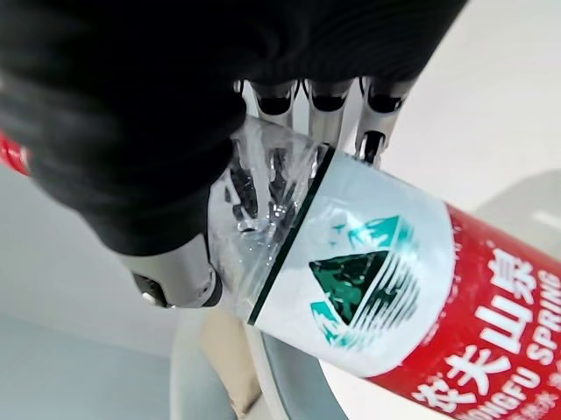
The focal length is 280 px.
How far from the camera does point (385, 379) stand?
0.09 meters

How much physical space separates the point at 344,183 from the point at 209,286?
0.05 metres

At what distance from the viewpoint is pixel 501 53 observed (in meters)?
0.27

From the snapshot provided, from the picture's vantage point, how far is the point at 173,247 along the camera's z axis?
6.5 cm

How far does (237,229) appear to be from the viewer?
0.09m

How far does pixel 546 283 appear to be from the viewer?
85mm

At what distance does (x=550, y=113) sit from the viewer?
7.97 inches

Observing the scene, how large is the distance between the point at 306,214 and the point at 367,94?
0.05 m

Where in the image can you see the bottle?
[368,263]

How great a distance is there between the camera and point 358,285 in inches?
3.22

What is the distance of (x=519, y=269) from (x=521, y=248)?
10 millimetres

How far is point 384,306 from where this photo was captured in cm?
8.1

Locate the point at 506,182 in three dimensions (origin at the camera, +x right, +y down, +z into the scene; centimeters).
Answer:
(18.5, -3.2, 21.4)

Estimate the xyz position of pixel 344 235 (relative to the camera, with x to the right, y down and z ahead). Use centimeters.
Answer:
(2.3, 0.4, 8.3)

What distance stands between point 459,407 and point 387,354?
3.2cm

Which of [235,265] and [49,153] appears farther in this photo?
[235,265]

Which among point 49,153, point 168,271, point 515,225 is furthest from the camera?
point 515,225

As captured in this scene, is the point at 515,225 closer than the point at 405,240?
No
